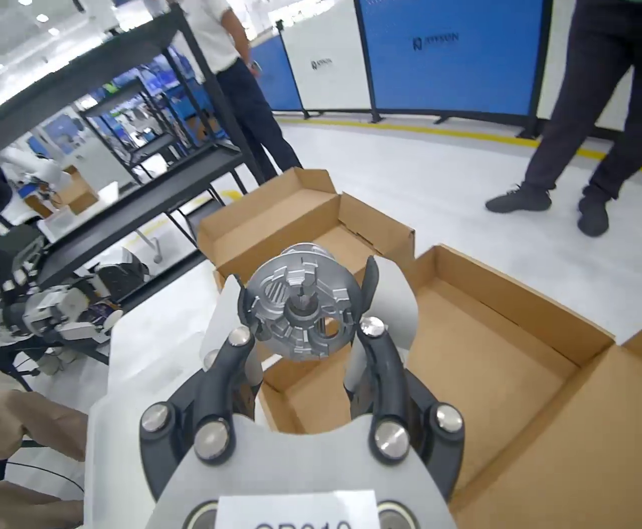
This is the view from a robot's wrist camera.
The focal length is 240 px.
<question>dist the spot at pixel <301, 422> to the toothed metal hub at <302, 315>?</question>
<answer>About 257 millimeters apart.</answer>
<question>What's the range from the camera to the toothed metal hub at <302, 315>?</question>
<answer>Its depth is about 114 millimeters.</answer>
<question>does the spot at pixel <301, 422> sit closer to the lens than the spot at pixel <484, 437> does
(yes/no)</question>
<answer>No</answer>
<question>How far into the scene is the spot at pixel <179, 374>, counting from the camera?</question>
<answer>Depth: 356 millimeters.</answer>
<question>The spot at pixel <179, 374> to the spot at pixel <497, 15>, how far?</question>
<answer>It's about 2039 millimeters.</answer>
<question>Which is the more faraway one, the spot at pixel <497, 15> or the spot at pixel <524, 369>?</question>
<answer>It would be the spot at pixel <497, 15>.</answer>
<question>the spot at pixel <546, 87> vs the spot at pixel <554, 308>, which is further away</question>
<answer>The spot at pixel <546, 87> sits farther back.</answer>
